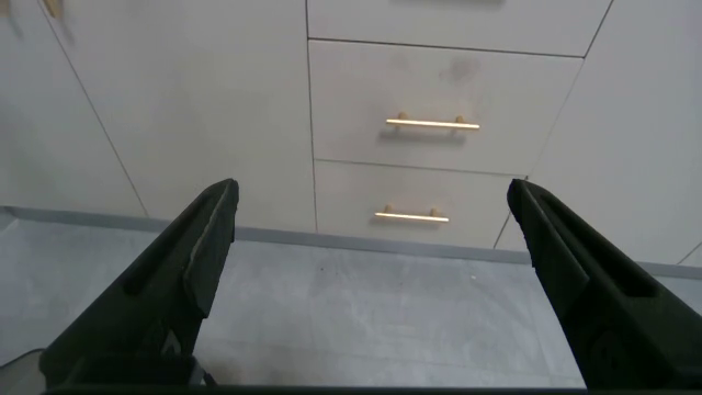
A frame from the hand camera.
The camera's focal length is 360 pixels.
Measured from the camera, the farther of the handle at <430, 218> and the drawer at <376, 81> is the handle.
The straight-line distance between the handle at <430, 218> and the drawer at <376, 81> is 0.340 meters.
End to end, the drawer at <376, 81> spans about 0.410 meters.
